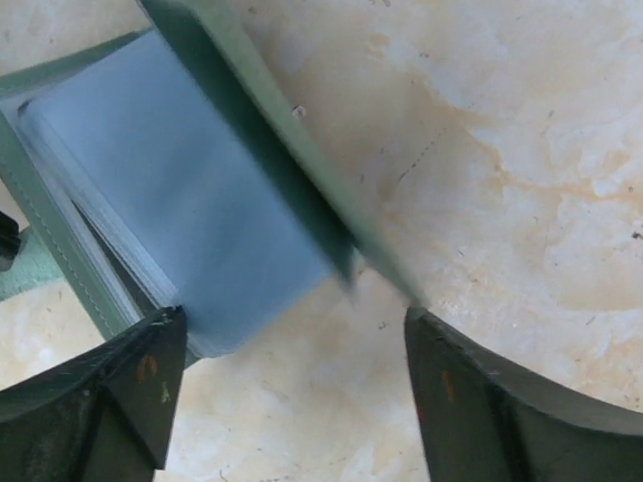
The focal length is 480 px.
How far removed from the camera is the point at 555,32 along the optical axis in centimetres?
16.7

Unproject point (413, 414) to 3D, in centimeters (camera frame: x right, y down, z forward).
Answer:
(3.6, 6.7, 18.6)

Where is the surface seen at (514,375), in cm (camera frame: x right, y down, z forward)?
(3.7, 2.6, 9.2)

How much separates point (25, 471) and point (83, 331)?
0.14m

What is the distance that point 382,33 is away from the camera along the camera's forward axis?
0.17 meters

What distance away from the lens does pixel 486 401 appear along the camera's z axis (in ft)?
0.28

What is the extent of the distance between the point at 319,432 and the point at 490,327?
7.7cm

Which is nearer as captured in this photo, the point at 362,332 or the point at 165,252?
the point at 165,252

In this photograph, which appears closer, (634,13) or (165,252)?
(165,252)

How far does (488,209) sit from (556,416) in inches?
4.49

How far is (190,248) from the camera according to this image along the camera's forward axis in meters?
0.14

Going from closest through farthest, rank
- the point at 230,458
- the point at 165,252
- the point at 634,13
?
the point at 165,252 < the point at 634,13 < the point at 230,458

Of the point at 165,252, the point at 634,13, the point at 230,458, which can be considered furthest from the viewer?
the point at 230,458

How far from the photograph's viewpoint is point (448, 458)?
0.350ft

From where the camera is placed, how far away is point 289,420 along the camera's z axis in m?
0.19

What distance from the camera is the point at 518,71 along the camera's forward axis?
16.9cm

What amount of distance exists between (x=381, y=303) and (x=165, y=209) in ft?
0.28

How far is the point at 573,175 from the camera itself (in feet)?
0.56

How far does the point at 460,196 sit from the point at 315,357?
8.1 cm

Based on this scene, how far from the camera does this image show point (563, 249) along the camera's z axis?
17.6cm

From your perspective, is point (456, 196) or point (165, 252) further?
point (456, 196)

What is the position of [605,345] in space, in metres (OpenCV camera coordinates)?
(0.105, 0.039, 0.179)

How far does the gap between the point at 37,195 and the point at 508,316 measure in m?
0.16
